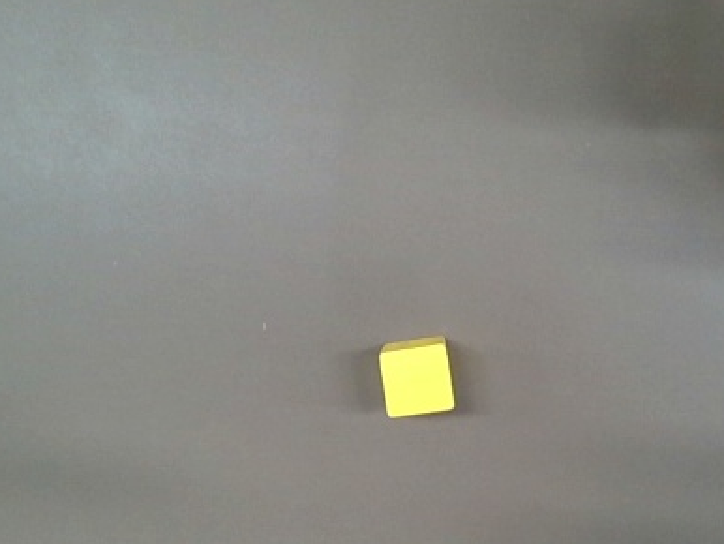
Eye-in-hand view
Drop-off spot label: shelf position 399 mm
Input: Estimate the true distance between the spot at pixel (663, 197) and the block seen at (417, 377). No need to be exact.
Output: 23cm
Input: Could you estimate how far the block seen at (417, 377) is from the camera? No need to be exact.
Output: 53cm
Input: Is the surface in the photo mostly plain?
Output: Yes, mostly plain.
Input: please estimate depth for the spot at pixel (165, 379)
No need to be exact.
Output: 60cm
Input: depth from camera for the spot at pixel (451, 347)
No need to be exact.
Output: 57cm
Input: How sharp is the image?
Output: The image is a bit soft and grainy, but the main shapes are still clear.
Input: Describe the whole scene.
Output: A single yellow cube sits on a plain grey surface, a little below and to the right of the middle. The surface is otherwise nearly empty, with a couple of tiny pale specks. There is a faint bright patch at the upper left and a darker area at the upper right.
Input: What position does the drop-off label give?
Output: The label gives a shelf position of 399 mm.
